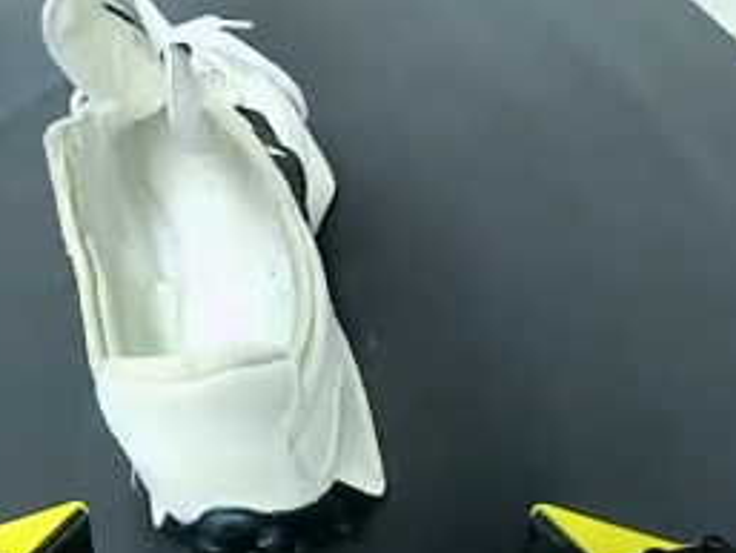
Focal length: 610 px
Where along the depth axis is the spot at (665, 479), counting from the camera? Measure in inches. about 8.5 inches
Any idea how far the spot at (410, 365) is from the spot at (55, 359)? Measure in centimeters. about 16.8 centimeters
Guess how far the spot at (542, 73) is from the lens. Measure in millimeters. about 357 millimeters
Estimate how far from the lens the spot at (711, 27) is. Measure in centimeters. about 39.0 centimeters
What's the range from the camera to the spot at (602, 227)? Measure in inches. about 11.3 inches
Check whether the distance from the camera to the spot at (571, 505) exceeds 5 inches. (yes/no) yes
